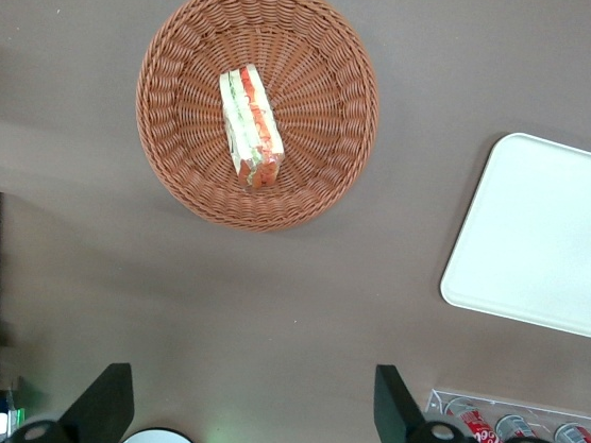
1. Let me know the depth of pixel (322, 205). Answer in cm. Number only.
53.9
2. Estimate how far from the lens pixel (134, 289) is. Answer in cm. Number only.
61.2
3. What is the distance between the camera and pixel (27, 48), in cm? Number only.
52.5
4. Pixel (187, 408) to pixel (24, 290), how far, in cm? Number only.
31.4
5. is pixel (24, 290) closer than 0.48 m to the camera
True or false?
False
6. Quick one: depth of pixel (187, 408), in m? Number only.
0.668
